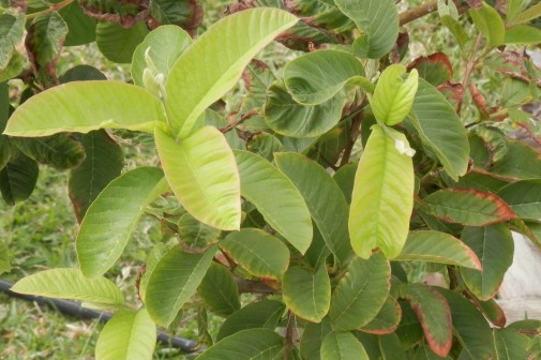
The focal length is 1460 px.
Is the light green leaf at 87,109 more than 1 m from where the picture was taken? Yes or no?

No.

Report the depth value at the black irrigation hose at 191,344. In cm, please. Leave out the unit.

178.1

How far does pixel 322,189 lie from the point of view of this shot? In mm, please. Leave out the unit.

944

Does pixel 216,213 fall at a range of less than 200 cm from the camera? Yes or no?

Yes.

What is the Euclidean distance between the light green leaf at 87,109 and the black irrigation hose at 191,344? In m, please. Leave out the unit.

0.951

